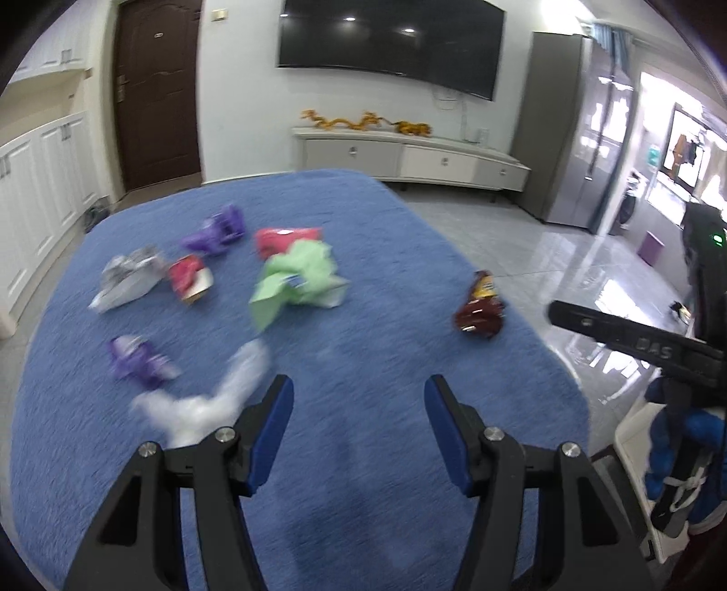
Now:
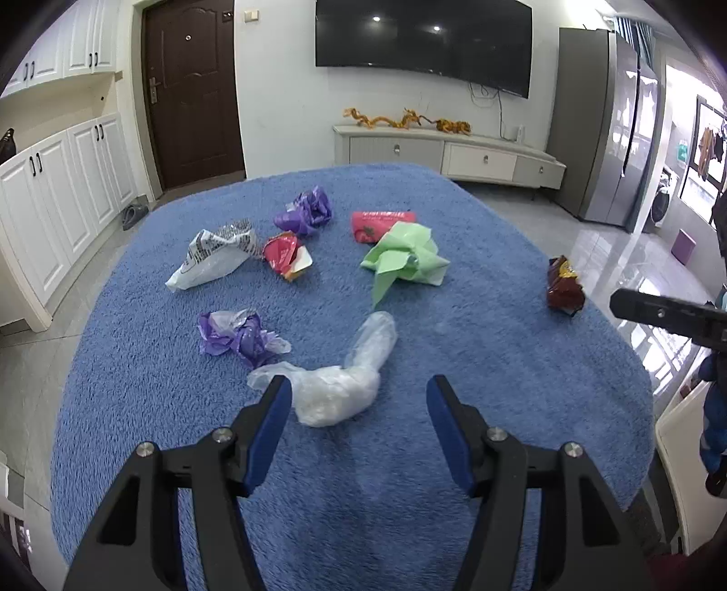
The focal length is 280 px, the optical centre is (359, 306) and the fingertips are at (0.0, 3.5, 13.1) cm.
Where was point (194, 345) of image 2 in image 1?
[108, 365]
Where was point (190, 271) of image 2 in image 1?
[109, 294]
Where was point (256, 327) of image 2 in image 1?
[145, 354]
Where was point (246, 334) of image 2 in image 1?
[136, 362]
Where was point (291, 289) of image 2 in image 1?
[191, 312]
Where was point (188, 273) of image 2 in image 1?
[108, 296]
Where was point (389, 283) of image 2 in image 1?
[276, 307]
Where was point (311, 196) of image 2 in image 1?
[225, 213]
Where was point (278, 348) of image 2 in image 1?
[167, 373]
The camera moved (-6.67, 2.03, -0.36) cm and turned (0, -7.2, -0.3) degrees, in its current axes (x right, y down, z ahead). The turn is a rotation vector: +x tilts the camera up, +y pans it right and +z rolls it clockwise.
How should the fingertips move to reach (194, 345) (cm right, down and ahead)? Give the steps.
In image 1: (108, 365)
Lens distortion: too large to triangulate
Estimated depth ≈ 20.1 cm
Right of the camera ≈ -13.7 cm
Down from the camera ≈ 3.3 cm
From the fingertips = (right, down, depth) − fingertips = (-13.7, 3.3, 20.1) − (0.0, 3.5, 13.1) = (-13.7, -0.2, 7.0) cm
Between the fingers? no
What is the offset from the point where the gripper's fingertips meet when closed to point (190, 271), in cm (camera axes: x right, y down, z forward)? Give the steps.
In image 1: (109, 294)
Lens distortion: too large to triangulate
Estimated depth ≈ 23.2 cm
Right of the camera ≈ -16.3 cm
Down from the camera ≈ -3.3 cm
From the fingertips = (right, down, depth) − fingertips = (-16.3, -3.3, 23.2) − (0.0, 3.5, 13.1) = (-16.3, -6.8, 10.1) cm
Between the fingers? no
